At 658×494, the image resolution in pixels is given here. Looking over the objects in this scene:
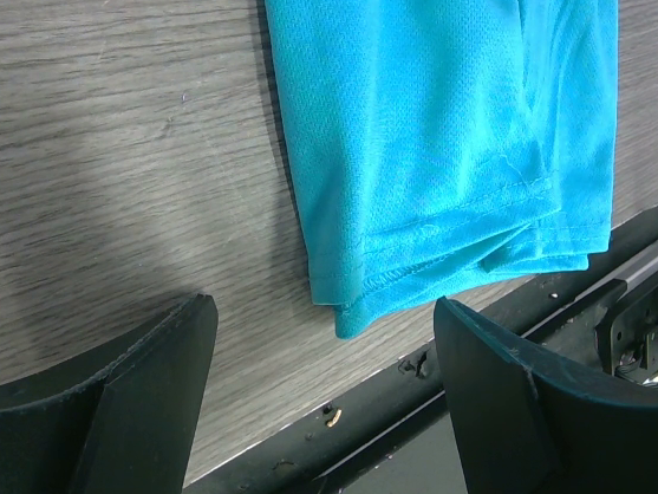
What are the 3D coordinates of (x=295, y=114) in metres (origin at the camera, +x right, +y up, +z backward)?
(-0.011, 0.043, -0.151)

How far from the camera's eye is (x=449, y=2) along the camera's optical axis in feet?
0.560

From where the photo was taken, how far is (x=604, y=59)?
0.794 ft

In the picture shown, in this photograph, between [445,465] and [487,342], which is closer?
[487,342]

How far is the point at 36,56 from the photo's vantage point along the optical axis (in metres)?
0.120

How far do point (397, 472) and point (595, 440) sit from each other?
17.6 centimetres

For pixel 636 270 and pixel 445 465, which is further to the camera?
pixel 636 270

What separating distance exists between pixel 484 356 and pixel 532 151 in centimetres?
13.6

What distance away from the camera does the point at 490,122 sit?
19.2 centimetres

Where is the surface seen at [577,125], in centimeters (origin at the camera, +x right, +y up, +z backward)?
(13.2, 6.4, -24.4)

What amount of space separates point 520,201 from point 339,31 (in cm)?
11.2

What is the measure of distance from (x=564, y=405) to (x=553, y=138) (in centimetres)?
19.6

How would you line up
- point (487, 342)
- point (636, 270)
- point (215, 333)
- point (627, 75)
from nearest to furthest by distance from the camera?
point (487, 342)
point (215, 333)
point (627, 75)
point (636, 270)

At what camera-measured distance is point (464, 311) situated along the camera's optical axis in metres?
0.127

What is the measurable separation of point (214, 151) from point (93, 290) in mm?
55

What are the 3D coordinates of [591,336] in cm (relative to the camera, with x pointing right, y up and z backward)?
(17.4, -5.9, -30.2)

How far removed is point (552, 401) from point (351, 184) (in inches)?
3.95

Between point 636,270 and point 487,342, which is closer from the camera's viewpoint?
point 487,342

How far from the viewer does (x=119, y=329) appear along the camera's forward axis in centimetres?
13.9

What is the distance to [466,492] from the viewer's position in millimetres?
245

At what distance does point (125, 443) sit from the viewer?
86 millimetres

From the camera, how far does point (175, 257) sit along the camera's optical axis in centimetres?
14.6

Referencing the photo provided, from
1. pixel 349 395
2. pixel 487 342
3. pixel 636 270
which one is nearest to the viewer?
pixel 487 342
